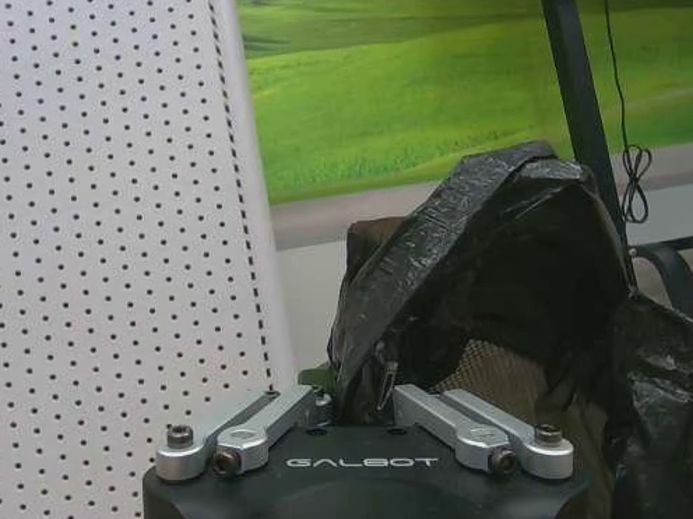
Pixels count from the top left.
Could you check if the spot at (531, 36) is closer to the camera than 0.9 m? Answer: nope
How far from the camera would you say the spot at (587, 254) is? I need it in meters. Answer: 0.254 m, roughly.
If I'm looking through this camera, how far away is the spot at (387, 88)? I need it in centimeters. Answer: It's 106.9 cm away.
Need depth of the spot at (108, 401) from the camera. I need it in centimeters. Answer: Roughly 43.9 cm.
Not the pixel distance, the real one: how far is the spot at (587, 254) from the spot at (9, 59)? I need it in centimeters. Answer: roughly 47.3 cm
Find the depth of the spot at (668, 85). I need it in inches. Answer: Roughly 46.5 in.
